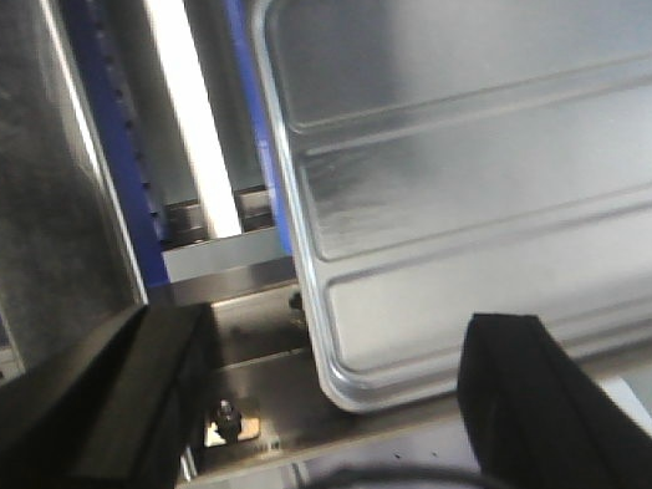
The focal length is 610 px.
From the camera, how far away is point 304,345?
21.9cm

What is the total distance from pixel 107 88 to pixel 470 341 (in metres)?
0.120

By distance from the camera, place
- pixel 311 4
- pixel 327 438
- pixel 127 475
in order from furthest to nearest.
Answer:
pixel 327 438 → pixel 311 4 → pixel 127 475

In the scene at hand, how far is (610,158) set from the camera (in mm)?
196

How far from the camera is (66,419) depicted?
8.2cm

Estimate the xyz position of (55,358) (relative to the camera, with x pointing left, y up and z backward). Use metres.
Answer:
(0.044, -0.019, -0.101)

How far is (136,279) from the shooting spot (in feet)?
0.572

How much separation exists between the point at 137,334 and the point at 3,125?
8.2cm

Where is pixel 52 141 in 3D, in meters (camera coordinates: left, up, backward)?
(0.070, 0.026, -0.157)

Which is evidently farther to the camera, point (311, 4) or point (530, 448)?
point (311, 4)

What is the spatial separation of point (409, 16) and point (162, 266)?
4.49 inches

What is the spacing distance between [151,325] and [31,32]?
86 millimetres

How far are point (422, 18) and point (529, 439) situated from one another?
125 millimetres

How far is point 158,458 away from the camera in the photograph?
90mm

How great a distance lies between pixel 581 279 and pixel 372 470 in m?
0.103

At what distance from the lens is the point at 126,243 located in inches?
6.78

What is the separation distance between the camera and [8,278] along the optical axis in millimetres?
168

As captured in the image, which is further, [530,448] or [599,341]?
[599,341]

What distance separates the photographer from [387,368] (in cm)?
20.0

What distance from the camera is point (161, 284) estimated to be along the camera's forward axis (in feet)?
0.691

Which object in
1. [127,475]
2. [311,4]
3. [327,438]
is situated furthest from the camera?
[327,438]

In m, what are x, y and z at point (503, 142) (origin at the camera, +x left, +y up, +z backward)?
(-0.054, 0.031, -0.188)

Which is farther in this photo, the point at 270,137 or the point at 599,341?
the point at 599,341
